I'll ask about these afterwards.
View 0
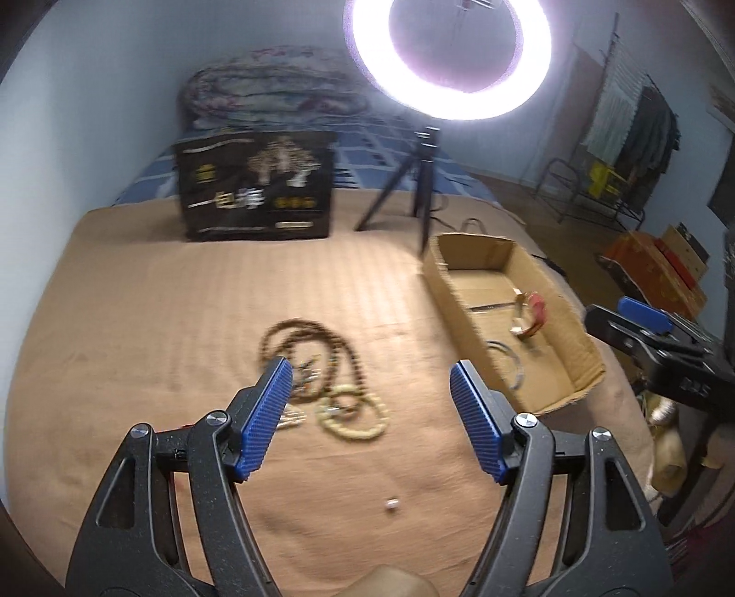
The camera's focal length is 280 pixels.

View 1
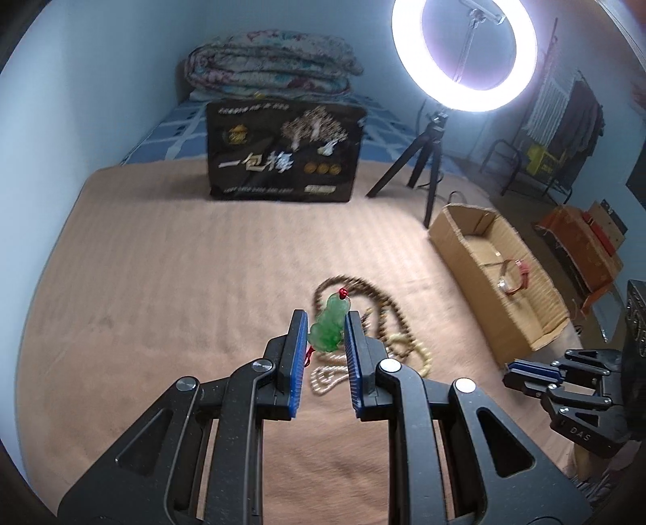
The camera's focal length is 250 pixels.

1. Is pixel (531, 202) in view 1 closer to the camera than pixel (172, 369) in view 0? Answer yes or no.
No
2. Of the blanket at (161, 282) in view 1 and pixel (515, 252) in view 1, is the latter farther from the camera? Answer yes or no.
Yes
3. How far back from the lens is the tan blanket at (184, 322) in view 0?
Roughly 27.7 centimeters
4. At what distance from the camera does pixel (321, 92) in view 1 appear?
Roughly 92.1 centimeters
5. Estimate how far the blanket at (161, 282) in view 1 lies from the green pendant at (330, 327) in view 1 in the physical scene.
Roughly 23.0 centimeters
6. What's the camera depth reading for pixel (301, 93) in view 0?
Roughly 83.9 centimeters
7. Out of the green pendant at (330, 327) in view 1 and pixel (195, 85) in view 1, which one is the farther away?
Pixel (195, 85) in view 1
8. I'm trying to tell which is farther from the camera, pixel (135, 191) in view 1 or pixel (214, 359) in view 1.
Pixel (135, 191) in view 1
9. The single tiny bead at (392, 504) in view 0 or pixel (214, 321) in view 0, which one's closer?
The single tiny bead at (392, 504) in view 0
